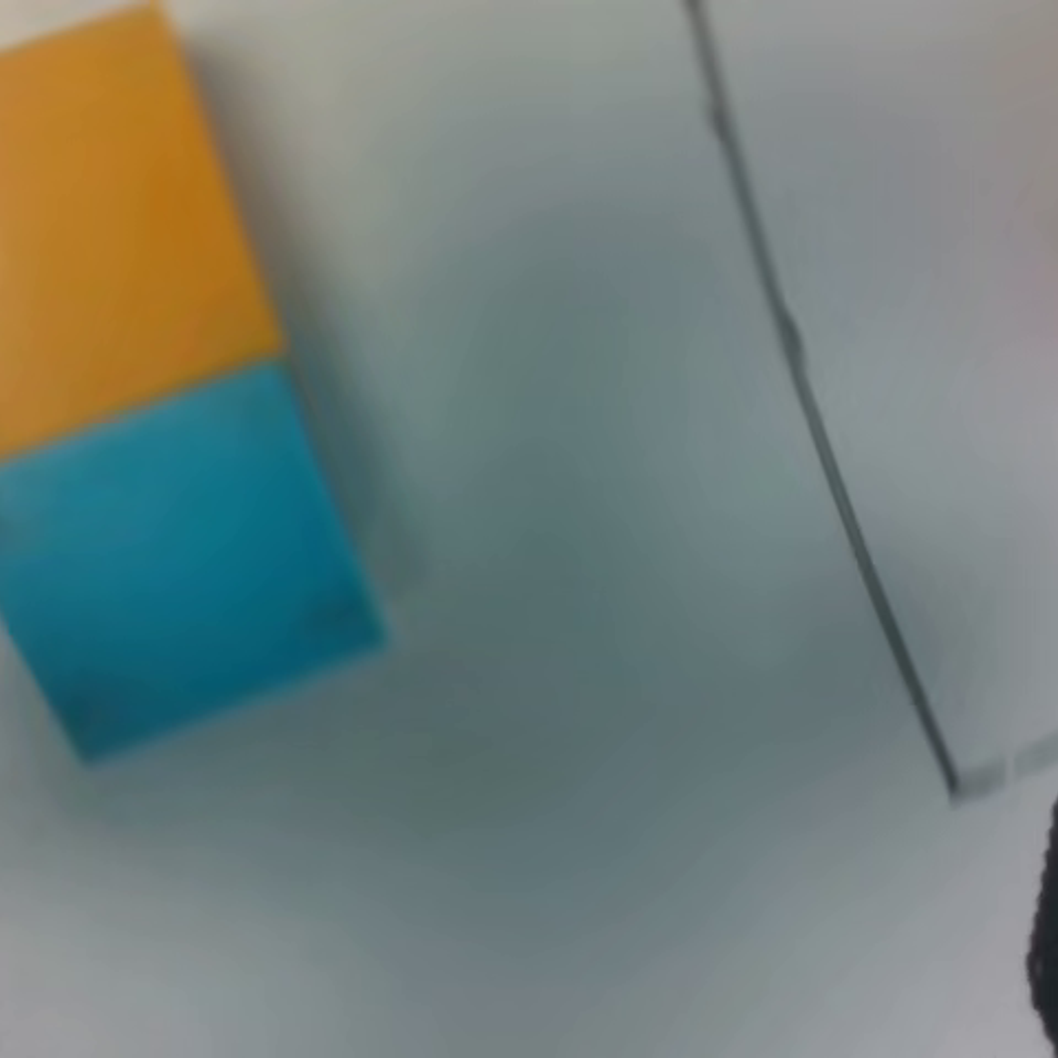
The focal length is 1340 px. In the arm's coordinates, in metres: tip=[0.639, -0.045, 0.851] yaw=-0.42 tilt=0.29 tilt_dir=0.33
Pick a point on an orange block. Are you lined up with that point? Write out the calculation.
Orange block: at (38, 232)
Going straight down, the gripper lands at: (357, 687)
Offset right in the picture ≈ -0.037 m
Offset up in the picture ≈ 0.055 m
Picture right, in the arm's axes = (cos(yaw), sin(yaw)) = (cos(-0.42), sin(-0.42)) = (0.913, -0.408)
Picture up, in the arm's axes = (-sin(yaw), cos(yaw)) = (0.408, 0.913)
Move = offset right × picture right + offset up × picture up = -0.037 × (0.913, -0.408) + 0.055 × (0.408, 0.913) = (-0.011, 0.065) m
New position = tip + move = (0.639, -0.045) + (-0.011, 0.065) = (0.628, 0.020) m
Length of the move = √((-0.011)² + 0.065²) = 0.066 m
Lined up (within 0.02 m)? 0.066 ≥ 0.02, so no
